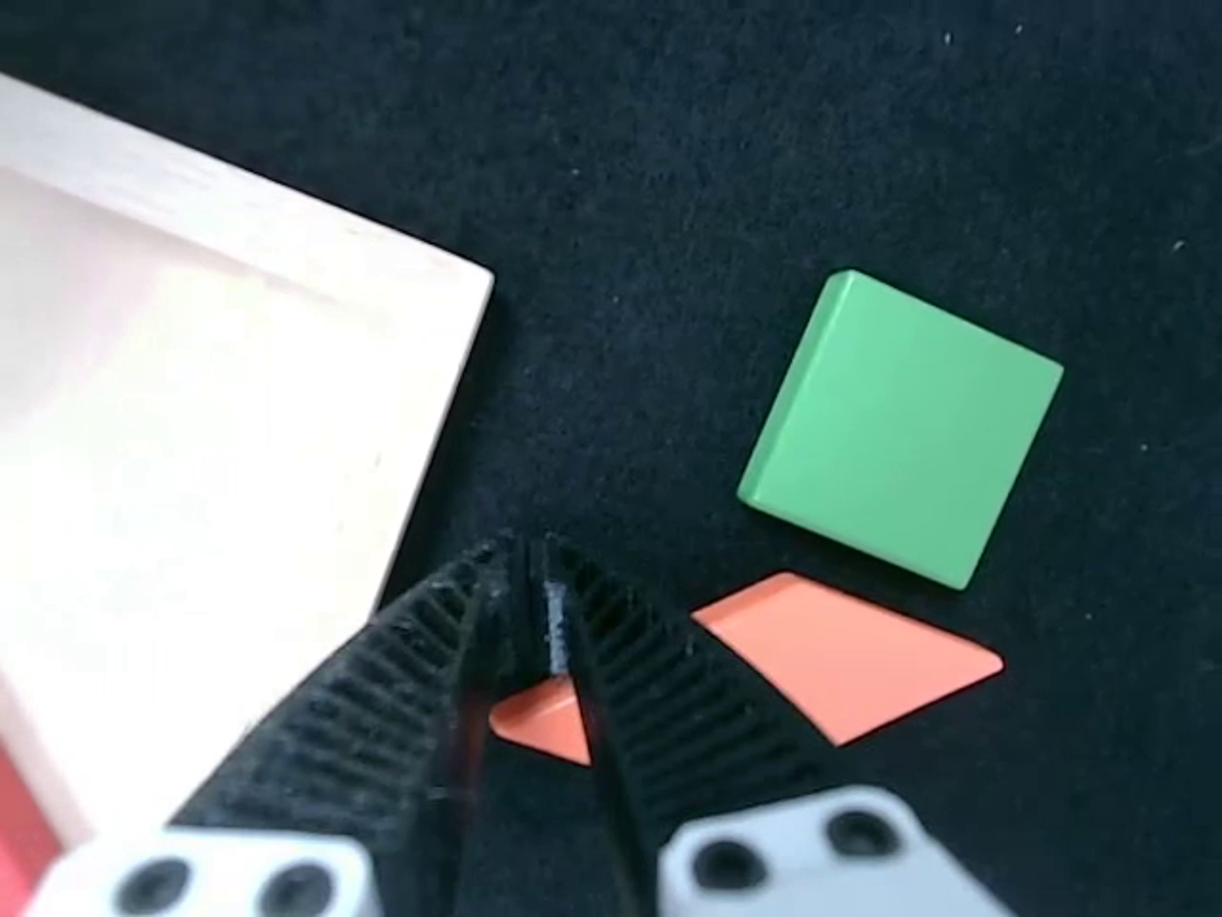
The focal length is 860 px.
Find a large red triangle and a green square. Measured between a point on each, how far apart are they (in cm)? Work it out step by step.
Large red triangle: pixel (854, 663), depth ≈ 12.6 cm
Green square: pixel (905, 415), depth ≈ 12.3 cm
Offset across the image ≈ 3.6 cm
Depth offset = 12.6 − 12.3 = 0.3 cm
Total distance = √(offset across the image² + depth offset²) = √(3.6² + 0.3²) = 3.6 cm
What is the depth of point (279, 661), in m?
0.124
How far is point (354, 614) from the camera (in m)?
0.123
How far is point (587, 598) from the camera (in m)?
0.114
